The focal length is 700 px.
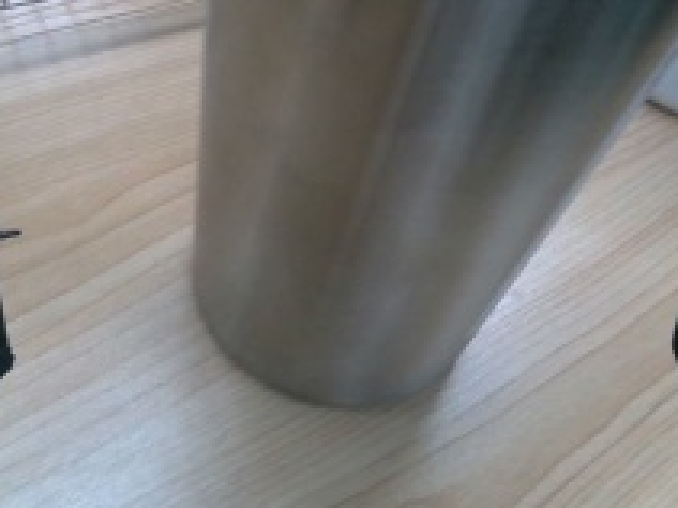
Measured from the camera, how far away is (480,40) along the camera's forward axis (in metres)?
0.099

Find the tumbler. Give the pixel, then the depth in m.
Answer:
[419,120], 0.111 m

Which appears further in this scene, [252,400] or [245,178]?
[252,400]

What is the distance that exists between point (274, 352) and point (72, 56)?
0.149 m

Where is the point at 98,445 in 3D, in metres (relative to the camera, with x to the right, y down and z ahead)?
(-0.062, 0.049, 0.175)

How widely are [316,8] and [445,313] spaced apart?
0.082m

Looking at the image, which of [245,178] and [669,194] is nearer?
[245,178]

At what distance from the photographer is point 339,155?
121 mm

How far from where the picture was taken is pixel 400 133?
11.4 centimetres

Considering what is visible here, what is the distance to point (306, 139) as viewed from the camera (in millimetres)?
122

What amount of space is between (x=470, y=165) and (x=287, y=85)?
3.4cm

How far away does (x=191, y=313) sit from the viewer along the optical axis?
0.201 m

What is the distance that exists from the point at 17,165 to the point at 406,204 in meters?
0.150

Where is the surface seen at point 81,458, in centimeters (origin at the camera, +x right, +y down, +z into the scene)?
(-6.5, 5.1, 17.3)

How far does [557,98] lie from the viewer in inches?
4.28

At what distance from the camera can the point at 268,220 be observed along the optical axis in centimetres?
14.3

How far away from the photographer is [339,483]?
0.596ft
